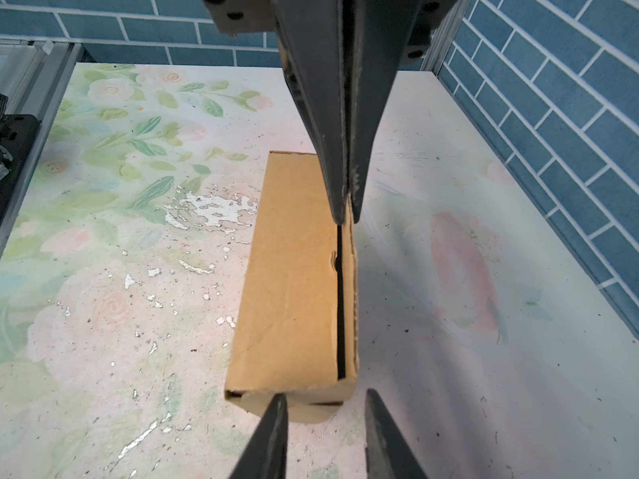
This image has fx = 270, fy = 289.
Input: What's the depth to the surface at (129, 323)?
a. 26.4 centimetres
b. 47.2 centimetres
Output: a
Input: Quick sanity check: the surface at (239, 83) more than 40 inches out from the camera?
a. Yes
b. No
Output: b
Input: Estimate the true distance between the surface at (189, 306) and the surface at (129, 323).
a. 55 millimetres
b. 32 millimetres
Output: a
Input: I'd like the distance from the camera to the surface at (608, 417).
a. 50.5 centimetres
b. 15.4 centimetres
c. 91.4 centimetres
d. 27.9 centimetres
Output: d
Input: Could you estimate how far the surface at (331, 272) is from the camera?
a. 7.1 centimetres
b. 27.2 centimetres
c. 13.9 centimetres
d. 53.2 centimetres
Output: c
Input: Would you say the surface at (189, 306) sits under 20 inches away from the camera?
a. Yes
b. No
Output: a
